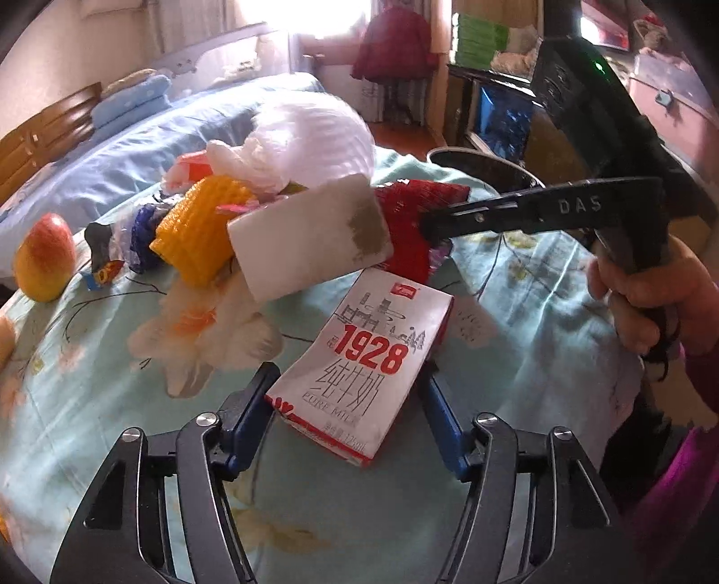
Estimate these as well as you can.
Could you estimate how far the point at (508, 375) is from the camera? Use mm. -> about 127 millimeters
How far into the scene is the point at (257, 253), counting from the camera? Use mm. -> about 132 millimeters
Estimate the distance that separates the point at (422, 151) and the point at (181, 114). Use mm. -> about 1555 millimeters
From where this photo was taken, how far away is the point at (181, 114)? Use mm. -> about 501 millimeters
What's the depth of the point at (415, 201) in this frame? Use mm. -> about 149 millimeters
